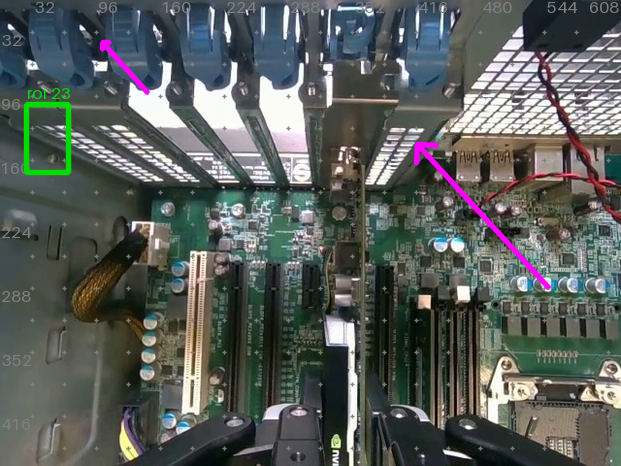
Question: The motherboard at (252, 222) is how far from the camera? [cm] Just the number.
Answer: 22.3

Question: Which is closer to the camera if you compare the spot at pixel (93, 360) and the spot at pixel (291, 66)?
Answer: spot at pixel (291, 66)

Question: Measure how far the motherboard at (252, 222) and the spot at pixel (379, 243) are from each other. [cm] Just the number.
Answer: 7.4

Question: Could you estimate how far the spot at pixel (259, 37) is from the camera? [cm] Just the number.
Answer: 10.0

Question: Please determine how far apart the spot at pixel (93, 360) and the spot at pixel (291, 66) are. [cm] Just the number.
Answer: 16.7

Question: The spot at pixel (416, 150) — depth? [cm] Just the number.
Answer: 15.0

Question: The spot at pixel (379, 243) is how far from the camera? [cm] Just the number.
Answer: 21.9

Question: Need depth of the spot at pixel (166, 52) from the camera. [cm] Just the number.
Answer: 11.2

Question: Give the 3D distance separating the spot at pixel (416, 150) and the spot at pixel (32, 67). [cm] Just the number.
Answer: 13.2

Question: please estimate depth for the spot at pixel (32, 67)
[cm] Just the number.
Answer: 11.5

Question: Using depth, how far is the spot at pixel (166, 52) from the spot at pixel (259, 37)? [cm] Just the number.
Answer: 3.2

